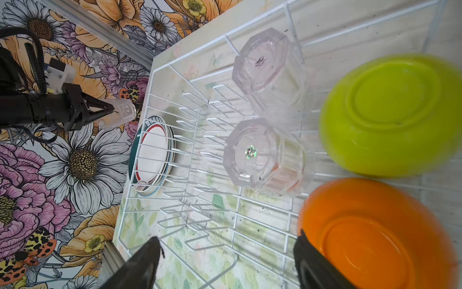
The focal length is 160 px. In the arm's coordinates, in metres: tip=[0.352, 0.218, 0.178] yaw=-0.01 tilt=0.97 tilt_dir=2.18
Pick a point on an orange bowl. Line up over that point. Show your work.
Orange bowl: pixel (376, 233)
Where the gripper would land: (304, 219)
Offset right in the image ~ 0.071 m
Offset up in the image ~ 0.002 m
Image right, in the arm's axes = (cos(yaw), sin(yaw)) = (cos(-0.01), sin(-0.01)) = (1.000, -0.010)
Image up, in the arm's axes = (-sin(yaw), cos(yaw)) = (0.010, 1.000)
Move = offset right * image right + offset up * image up = 0.071 * (1.000, -0.010) + 0.002 * (0.010, 1.000) = (0.071, 0.001) m
Target = tip + move = (0.352, 0.218) + (0.071, 0.001) = (0.423, 0.219) m
Length of the move = sqrt(0.071**2 + 0.001**2) = 0.071 m
Lined up before the move (within 0.02 m)? 0.071 >= 0.02, so no
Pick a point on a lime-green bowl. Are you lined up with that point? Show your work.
Lime-green bowl: pixel (390, 121)
Where the gripper would land: (304, 219)
Offset right in the image ~ 0.092 m
Offset up in the image ~ 0.076 m
Image right, in the arm's axes = (cos(yaw), sin(yaw)) = (cos(-0.01), sin(-0.01)) = (1.000, -0.010)
Image up, in the arm's axes = (-sin(yaw), cos(yaw)) = (0.010, 1.000)
Move = offset right * image right + offset up * image up = 0.092 * (1.000, -0.010) + 0.076 * (0.010, 1.000) = (0.093, 0.075) m
Target = tip + move = (0.352, 0.218) + (0.093, 0.075) = (0.445, 0.293) m
Length of the move = sqrt(0.093**2 + 0.075**2) = 0.119 m
Lined up (within 0.02 m)? 0.119 >= 0.02, so no
